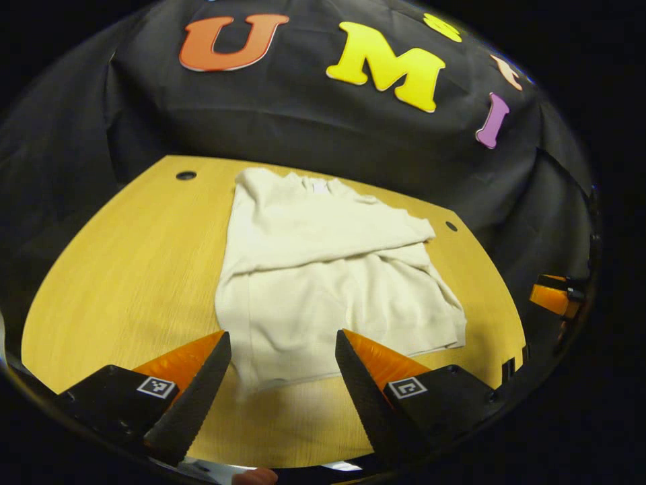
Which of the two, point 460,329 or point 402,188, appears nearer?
point 460,329

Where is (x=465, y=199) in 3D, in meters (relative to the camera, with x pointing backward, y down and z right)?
(-0.723, -0.198, 0.593)

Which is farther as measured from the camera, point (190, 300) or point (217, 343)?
point (190, 300)

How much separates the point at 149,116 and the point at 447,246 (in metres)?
0.951

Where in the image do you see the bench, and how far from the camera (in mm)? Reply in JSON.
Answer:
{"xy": [128, 283], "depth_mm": 178}

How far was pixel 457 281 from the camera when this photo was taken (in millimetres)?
387

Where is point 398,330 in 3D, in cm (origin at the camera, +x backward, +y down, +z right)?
(-23.2, 11.9, 9.5)

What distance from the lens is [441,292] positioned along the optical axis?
318 mm

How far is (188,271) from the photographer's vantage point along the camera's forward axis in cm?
22.5

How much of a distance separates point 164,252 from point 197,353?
209mm

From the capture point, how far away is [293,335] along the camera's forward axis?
190mm

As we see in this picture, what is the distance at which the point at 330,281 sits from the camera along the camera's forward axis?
0.827 ft

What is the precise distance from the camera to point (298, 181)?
20.37 inches

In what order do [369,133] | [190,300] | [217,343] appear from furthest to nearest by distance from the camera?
[369,133]
[190,300]
[217,343]

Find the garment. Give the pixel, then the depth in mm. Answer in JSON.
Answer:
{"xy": [324, 283], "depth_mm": 246}

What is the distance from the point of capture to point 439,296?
281 millimetres

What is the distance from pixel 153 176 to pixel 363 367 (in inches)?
22.42

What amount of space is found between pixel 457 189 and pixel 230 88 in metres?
0.841

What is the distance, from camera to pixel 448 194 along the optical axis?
69.9 cm
